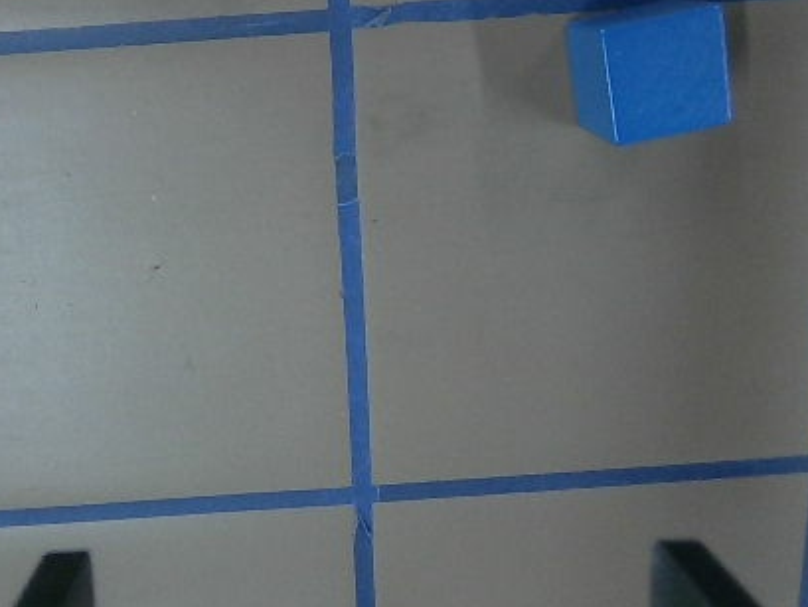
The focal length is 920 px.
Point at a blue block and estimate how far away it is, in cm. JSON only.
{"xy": [646, 66], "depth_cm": 36.6}
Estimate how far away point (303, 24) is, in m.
0.41
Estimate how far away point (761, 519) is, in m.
0.48
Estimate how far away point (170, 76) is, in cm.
41.4
